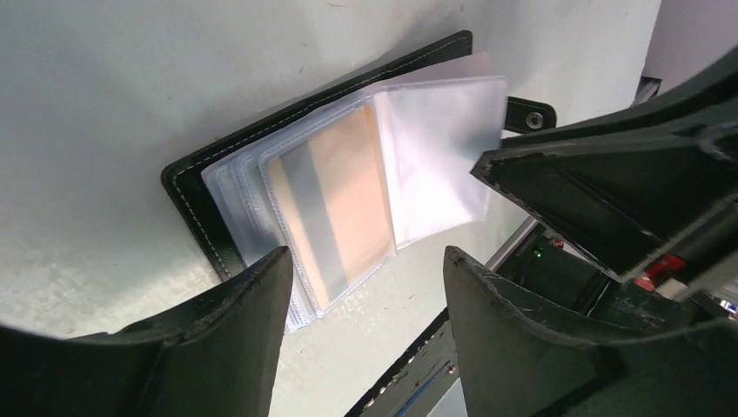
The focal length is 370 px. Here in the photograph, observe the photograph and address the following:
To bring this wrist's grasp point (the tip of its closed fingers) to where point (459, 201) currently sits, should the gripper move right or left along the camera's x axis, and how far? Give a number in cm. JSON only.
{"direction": "right", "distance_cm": 5.1}

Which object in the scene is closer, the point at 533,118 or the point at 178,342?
the point at 178,342

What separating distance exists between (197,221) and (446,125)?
117mm

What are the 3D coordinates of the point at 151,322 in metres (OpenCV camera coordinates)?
(-0.045, 0.023, 0.076)

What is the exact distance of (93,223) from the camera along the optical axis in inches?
4.47

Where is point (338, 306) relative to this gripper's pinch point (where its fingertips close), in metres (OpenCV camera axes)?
(-0.017, 0.038, 0.067)

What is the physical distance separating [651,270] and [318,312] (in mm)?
149

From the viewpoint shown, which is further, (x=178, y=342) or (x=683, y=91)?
(x=683, y=91)

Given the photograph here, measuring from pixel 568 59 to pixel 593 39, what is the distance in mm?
42

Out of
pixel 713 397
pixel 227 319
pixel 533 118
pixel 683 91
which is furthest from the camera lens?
pixel 533 118

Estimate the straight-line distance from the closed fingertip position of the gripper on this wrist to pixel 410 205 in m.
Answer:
0.060

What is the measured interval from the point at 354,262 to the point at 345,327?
0.203 ft

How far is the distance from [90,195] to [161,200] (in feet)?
0.064

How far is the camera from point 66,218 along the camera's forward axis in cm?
10.8

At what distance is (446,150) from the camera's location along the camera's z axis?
0.186 meters

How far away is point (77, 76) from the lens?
0.318 feet

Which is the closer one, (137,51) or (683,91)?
(137,51)

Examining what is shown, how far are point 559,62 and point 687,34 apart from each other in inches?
11.08

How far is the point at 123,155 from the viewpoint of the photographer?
4.39 inches

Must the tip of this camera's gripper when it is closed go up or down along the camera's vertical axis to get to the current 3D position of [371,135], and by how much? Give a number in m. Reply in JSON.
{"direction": "up", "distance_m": 0.051}

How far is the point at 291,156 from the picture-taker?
13.8cm

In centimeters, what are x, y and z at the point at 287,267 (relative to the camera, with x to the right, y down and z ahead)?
(-3.1, 2.1, 13.8)

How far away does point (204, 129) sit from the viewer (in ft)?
0.408

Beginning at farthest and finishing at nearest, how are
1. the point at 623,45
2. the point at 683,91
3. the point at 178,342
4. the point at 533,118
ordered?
the point at 623,45, the point at 533,118, the point at 683,91, the point at 178,342

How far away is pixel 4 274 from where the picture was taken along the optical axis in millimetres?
104

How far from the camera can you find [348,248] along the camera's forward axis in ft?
0.596

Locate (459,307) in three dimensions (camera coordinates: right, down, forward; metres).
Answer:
(0.029, 0.032, 0.121)
